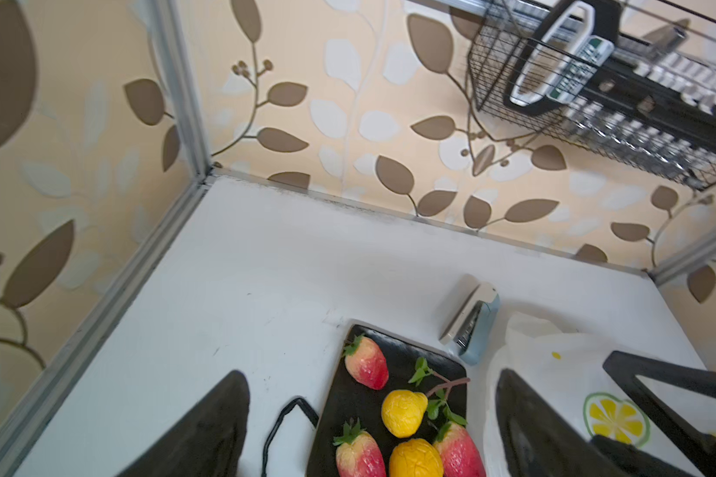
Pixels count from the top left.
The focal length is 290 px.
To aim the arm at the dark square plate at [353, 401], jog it 27 mm to the left and 312 mm down.
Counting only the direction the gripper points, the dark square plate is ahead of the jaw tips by 201 mm.
